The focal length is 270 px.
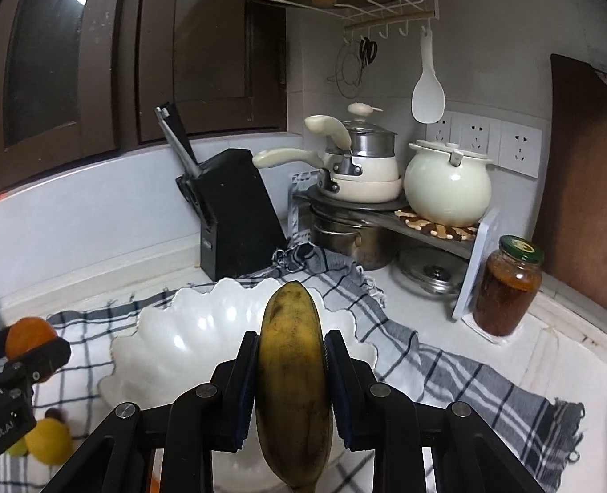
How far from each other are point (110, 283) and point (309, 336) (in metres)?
0.51

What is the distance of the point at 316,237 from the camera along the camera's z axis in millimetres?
556

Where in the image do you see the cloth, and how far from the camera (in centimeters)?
(443, 361), 29.9 centimeters

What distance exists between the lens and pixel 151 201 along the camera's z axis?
467mm

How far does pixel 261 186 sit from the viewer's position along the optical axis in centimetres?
46.9

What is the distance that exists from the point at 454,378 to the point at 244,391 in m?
0.31

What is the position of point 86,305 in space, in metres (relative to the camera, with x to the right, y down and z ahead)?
(-0.416, 0.106, 0.396)

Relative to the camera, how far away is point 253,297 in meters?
0.37

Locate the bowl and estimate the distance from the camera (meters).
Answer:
[208, 329], 0.344 meters

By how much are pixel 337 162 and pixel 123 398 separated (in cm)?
48.8

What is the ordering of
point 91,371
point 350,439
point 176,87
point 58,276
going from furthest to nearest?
point 176,87, point 58,276, point 91,371, point 350,439

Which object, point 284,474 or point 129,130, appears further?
point 129,130

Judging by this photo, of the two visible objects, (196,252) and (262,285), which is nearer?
(262,285)

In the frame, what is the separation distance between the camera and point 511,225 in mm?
417

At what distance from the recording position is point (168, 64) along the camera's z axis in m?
0.43

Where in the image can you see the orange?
(29, 333)

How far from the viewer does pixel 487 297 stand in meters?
0.35

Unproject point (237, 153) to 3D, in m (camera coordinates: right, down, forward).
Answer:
(-0.109, -0.158, 0.436)

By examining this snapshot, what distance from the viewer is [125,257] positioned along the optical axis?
0.46 metres

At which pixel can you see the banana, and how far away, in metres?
(293, 387), 0.088 metres

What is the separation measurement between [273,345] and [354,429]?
1.93 inches
